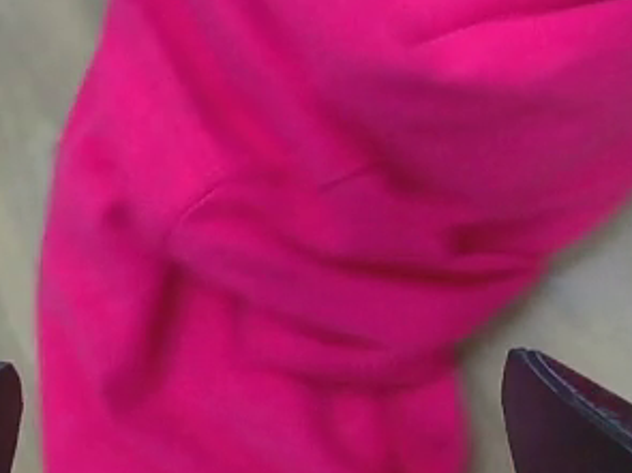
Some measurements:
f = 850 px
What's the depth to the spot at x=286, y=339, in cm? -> 25.1 cm
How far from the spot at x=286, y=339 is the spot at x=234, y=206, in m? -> 0.045 m
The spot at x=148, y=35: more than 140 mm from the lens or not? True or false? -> true
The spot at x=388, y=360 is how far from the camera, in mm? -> 243 mm
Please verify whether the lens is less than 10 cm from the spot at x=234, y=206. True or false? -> false
